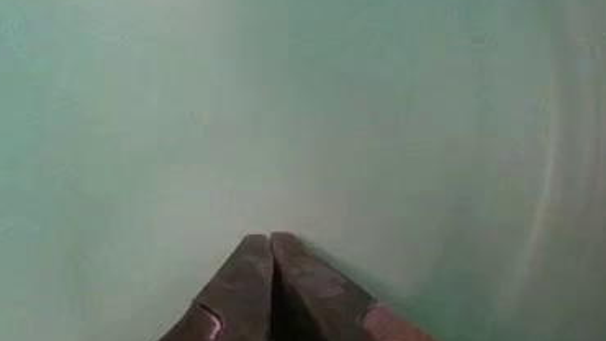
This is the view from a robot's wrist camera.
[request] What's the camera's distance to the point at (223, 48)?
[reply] 0.116 meters
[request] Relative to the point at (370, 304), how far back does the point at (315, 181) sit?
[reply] 0.039 meters
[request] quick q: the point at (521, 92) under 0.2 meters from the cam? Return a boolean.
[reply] true
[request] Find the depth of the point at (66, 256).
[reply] 0.113 meters
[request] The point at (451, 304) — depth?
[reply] 0.107 meters
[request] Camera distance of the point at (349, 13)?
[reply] 0.113 meters
